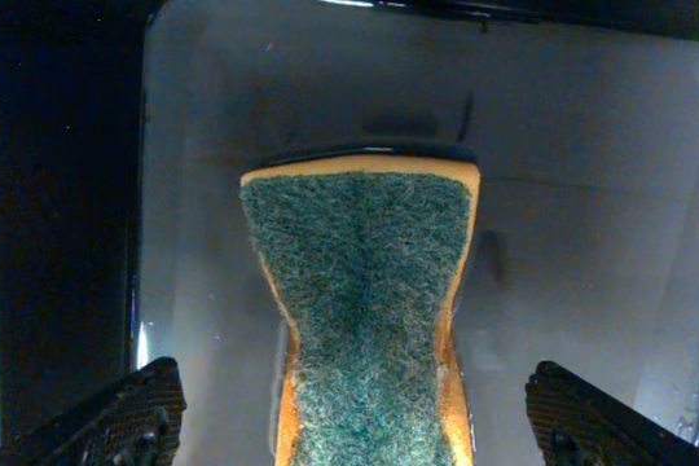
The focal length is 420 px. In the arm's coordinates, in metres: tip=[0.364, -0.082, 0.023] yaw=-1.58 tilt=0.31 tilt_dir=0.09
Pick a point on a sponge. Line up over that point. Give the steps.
Sponge: at (359, 259)
Going straight down, the gripper lands at: (352, 368)
Error right in the picture ≈ 0.002 m
Error up in the picture ≈ 0.026 m
Picture right, in the arm's axes = (cos(yaw), sin(yaw)) = (cos(-1.58), sin(-1.58)) = (-0.009, -1.000)
Picture up, in the arm's axes = (-sin(yaw), cos(yaw)) = (1.000, -0.009)
Move = error right * picture right + error up * picture up = 0.002 * (-0.009, -1.000) + 0.026 * (1.000, -0.009) = (0.026, -0.002) m
Target = tip + move = (0.364, -0.082) + (0.026, -0.002) = (0.390, -0.084) m
Length of the move = sqrt(0.026^2 + (-0.002)^2) = 0.026 m
Lined up already (within 0.02 m)? 0.026 >= 0.02, so no
